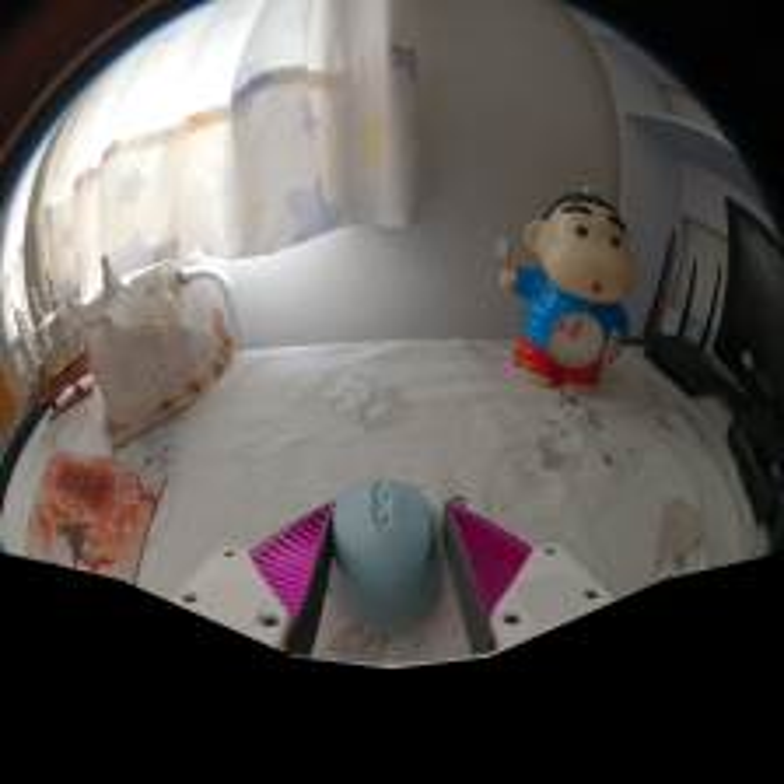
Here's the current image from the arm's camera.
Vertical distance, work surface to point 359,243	8 cm.
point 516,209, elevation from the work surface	17 cm.
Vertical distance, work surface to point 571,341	6 cm.
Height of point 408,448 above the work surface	0 cm.
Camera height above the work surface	19 cm.
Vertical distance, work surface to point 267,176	23 cm.
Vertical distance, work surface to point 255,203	19 cm.
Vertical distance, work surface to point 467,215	14 cm.
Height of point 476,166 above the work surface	25 cm.
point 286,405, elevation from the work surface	0 cm.
